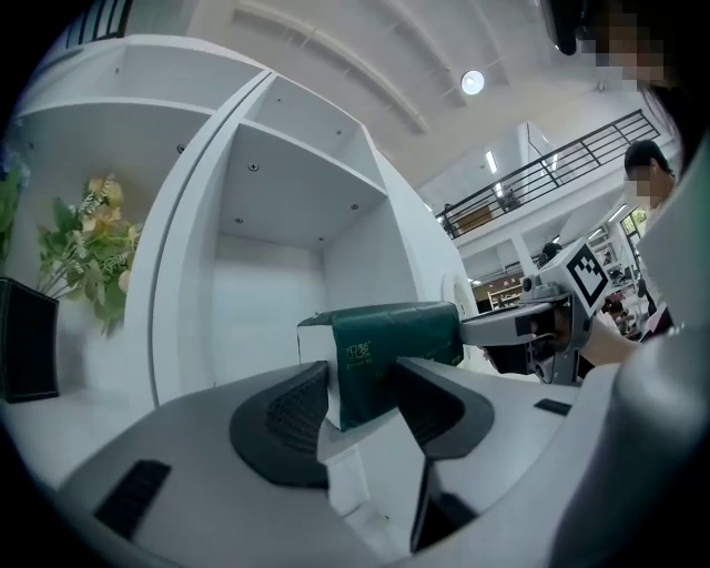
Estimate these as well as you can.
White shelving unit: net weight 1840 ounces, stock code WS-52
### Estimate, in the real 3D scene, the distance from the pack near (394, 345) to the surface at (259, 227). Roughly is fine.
34 centimeters

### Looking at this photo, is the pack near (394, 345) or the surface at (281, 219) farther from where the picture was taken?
The surface at (281, 219)

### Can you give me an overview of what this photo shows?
A gripper's dark-padded jaws are in front of a dark green pack with gold lettering, next to a white shelving unit with flowers in a black vase. A second gripper device with a black-and-white marker cube is at the pack's right side. Behind it is a bright indoor space with people and an upper level with a black railing.

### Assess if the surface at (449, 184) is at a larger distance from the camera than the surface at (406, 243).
Yep

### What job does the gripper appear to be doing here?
It appears to be handling a dark green pack beside a white shelf.

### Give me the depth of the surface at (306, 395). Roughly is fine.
7 centimeters

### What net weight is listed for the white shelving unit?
The white shelving unit's listed net weight is 1840 ounces.

